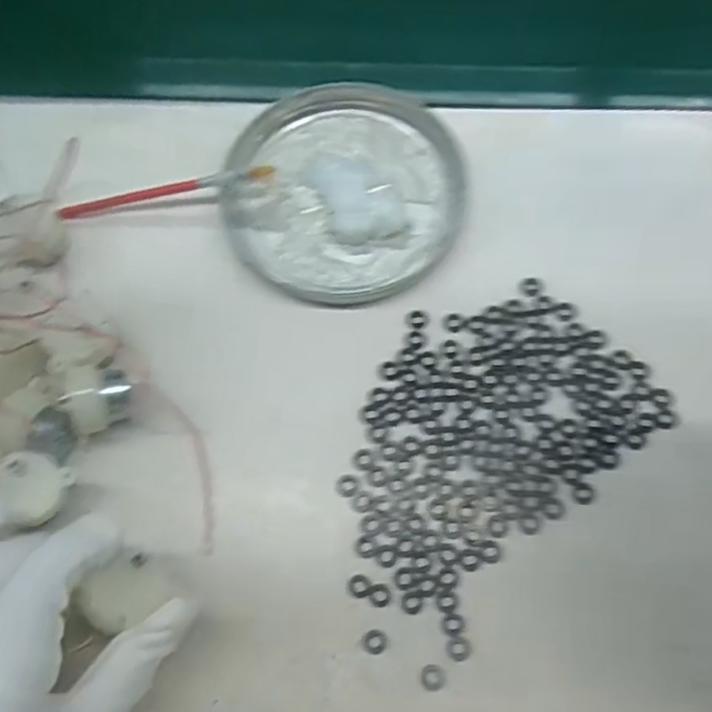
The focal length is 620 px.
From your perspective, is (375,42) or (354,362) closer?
(354,362)

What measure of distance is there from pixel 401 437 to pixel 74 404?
15.1 cm

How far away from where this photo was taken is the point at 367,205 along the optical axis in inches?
13.33

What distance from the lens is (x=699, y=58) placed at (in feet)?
2.892

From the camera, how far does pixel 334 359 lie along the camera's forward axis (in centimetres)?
31.7

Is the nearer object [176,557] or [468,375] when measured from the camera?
[176,557]

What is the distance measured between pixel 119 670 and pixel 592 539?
0.208 m

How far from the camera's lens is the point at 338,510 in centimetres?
28.8

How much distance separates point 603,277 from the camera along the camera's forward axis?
0.328 metres

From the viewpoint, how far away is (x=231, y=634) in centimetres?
26.8

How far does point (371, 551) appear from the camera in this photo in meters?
0.280

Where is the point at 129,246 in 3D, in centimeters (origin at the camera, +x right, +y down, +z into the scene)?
(-12.3, -5.8, 34.7)

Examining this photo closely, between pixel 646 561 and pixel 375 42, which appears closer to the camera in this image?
pixel 646 561

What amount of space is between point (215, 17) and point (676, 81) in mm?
647

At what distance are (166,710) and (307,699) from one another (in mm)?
60

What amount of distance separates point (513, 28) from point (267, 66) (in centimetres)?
36.7

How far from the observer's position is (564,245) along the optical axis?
335mm

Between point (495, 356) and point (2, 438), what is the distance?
9.28 inches

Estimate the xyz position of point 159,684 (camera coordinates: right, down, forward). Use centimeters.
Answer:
(-8.5, 14.1, 25.5)

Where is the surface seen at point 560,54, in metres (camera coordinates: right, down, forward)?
(0.303, -0.442, 0.967)

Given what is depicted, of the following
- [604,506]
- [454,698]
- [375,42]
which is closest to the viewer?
[454,698]

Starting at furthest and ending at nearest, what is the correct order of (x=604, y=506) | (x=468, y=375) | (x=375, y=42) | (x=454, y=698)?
(x=375, y=42) > (x=468, y=375) > (x=604, y=506) > (x=454, y=698)

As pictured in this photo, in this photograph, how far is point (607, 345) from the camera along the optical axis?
31.6 cm
